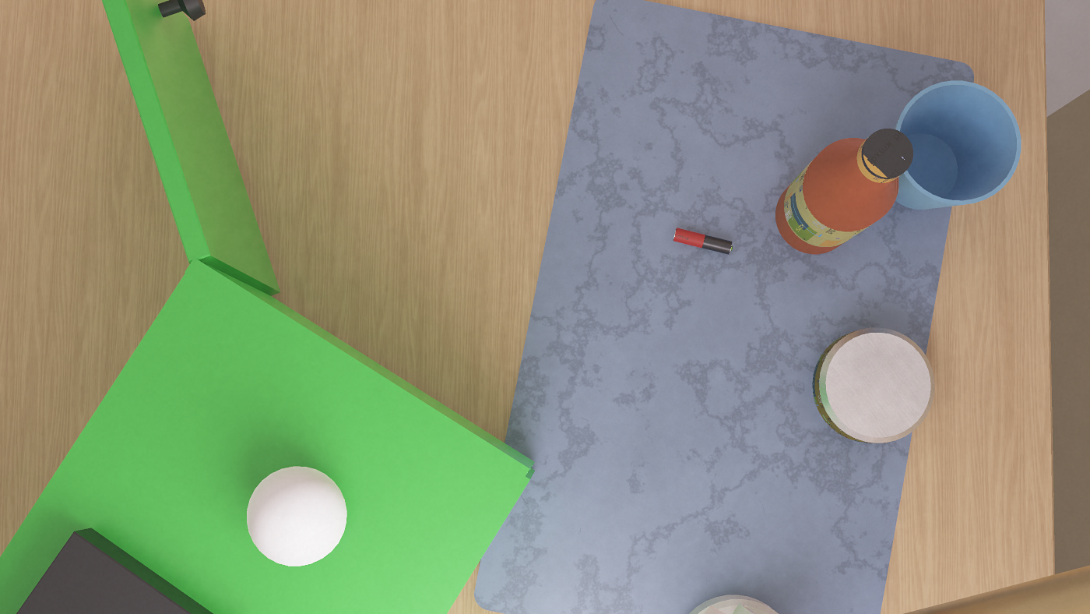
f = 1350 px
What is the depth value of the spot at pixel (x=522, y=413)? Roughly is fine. 103 cm or so.
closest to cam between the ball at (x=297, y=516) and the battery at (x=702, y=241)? the ball
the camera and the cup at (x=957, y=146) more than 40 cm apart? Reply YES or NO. YES.
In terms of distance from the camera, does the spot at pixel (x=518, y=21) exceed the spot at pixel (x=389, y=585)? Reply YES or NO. YES.
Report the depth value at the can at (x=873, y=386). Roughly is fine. That's 99 cm.
